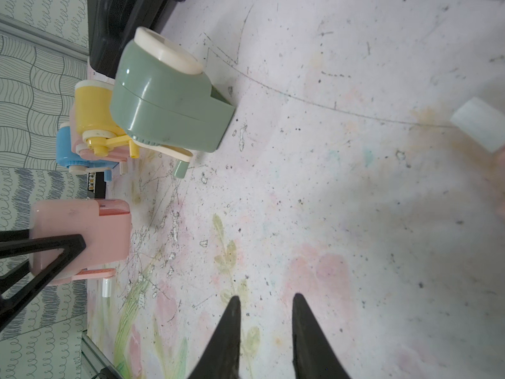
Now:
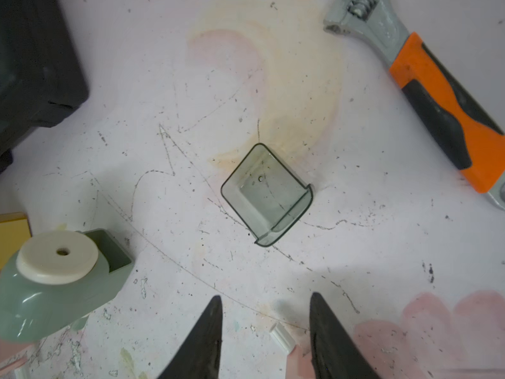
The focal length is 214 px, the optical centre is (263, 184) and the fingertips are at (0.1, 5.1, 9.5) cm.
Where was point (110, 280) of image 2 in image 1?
[214, 109]
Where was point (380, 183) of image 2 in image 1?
out of view
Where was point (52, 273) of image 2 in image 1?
[170, 50]
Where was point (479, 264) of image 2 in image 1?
out of view
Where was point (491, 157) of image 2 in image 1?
out of view
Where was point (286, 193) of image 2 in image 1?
out of view
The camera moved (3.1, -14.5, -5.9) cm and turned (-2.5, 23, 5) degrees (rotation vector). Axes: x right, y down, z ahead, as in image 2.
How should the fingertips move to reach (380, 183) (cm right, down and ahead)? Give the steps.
Same point in image 1: out of view, so can't triangulate
Depth by eye ≈ 15.8 cm
Right of the camera = (x - centre x) × depth / focal length = (380 - 263) × 15.8 / 214 = 8.6 cm
Down from the camera = (y - centre y) × depth / focal length = (183 - 184) × 15.8 / 214 = -0.1 cm
Offset = (right, down, depth) - fingertips = (8.6, -0.1, 15.8) - (0.1, 5.1, 9.5) = (8.5, -5.2, 6.3) cm
Between the fingers? no
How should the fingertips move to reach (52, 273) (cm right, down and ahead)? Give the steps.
Same point in image 1: (170, 50)
Lens distortion: small
With the camera's turn undone = (170, 50) rotated by (2.5, -23, -5) degrees = (12, 2)
Disparity in y = 2 - 273 = -271 px
Pixels from centre = 2 - 184 = -182 px
Depth = (focal length × move down - pixels from centre × move ahead) / disparity = (214 × (-14.5) - (-182) × (-5.9)) / (-271) = (-3103 - 1073.8) / (-271) = -4176.8 / (-271) = 15.4 cm
Right of the camera ≈ -15.3 cm
Down from the camera ≈ 5.9 cm
Offset = (right, down, depth) - fingertips = (-15.3, 5.9, 15.4) - (0.1, 5.1, 9.5) = (-15.4, 0.8, 5.9) cm
Between the fingers? no
